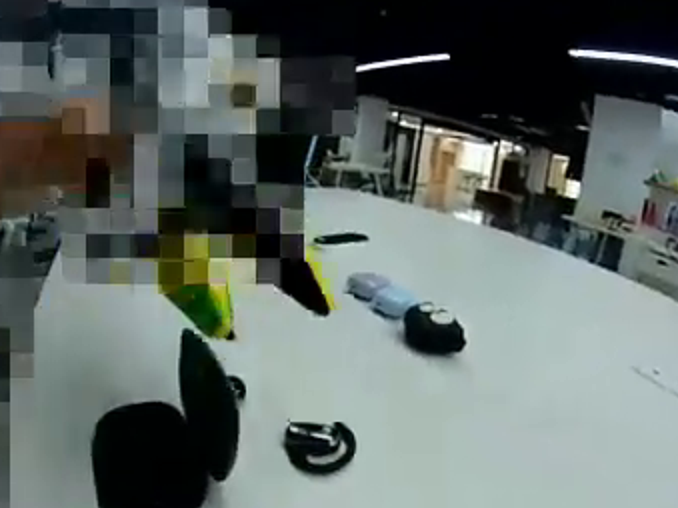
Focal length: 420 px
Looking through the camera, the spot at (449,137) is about 569.3 cm away.
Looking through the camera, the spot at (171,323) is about 38.6 cm away.
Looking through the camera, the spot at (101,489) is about 16.7 cm away.
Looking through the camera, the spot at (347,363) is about 33.8 cm away.
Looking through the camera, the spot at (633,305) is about 65.7 cm away.
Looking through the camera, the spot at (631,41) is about 287.4 cm away.
